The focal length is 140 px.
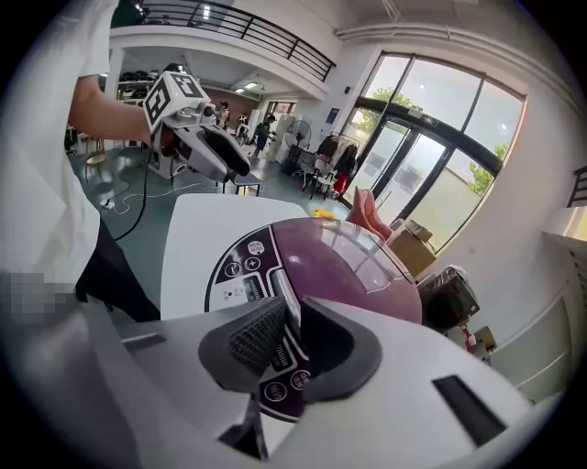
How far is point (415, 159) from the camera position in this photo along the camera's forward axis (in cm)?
203.0

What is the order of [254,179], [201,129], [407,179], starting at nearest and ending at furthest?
1. [201,129]
2. [254,179]
3. [407,179]

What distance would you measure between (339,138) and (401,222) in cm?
244.8

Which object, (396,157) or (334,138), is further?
(334,138)

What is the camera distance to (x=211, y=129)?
0.18 m

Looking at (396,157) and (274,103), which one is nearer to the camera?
(396,157)

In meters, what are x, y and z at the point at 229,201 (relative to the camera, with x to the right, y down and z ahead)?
(-0.273, -0.126, 0.552)

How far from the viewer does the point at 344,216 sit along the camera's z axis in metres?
2.98

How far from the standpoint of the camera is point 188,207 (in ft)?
1.40

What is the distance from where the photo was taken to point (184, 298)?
23.6 centimetres

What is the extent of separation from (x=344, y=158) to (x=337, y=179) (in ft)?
1.68

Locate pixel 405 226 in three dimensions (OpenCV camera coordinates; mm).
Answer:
(1405, -48, 1474)

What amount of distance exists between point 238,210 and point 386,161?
3.31m

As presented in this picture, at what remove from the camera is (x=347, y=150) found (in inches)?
105.84

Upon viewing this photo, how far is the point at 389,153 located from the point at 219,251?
353.2 cm

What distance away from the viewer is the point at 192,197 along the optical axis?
0.47 meters

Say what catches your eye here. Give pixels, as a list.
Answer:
- silver lid latch (293, 309)

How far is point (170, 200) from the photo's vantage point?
1.44m
